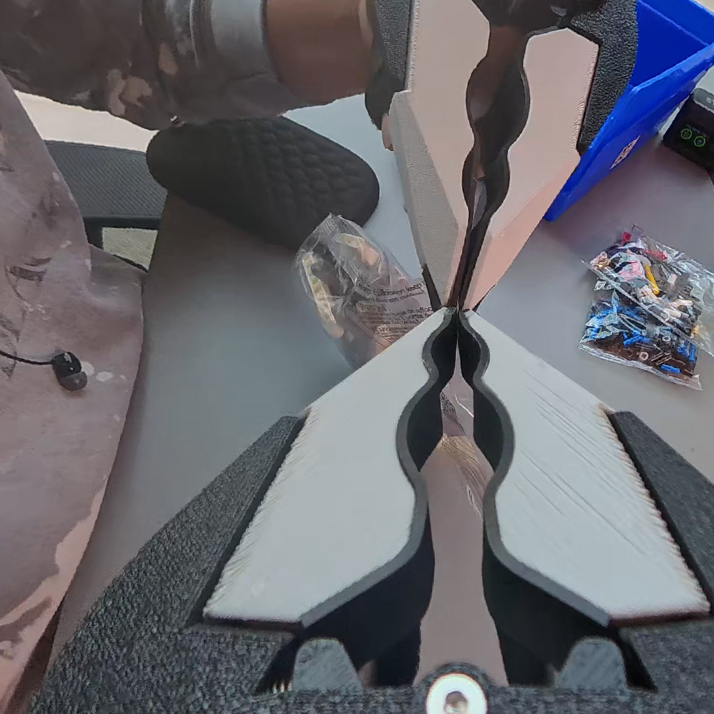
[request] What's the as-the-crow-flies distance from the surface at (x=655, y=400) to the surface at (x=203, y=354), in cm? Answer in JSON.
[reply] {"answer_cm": 35.8}
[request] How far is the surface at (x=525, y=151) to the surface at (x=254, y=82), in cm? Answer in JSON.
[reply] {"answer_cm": 23.8}
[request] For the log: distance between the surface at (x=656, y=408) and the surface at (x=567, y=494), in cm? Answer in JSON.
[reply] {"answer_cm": 39.3}
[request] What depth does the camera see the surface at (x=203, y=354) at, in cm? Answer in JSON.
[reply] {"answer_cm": 40.2}
